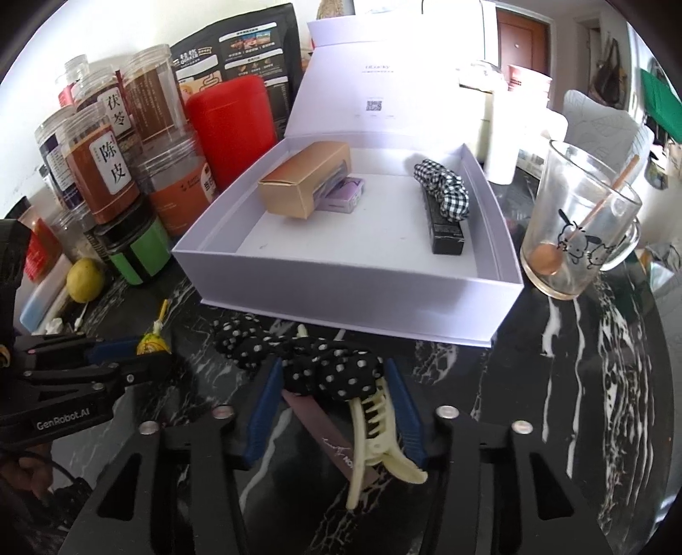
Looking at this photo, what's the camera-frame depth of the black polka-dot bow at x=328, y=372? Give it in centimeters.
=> 11.4cm.
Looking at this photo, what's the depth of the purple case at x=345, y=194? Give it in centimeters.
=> 24.6cm.
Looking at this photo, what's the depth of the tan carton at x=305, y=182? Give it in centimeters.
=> 20.2cm.
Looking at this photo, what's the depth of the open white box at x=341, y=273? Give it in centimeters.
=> 13.3cm.
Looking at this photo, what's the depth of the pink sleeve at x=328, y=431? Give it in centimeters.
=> 11.8cm.
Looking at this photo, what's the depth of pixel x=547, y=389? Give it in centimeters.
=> 12.0cm.
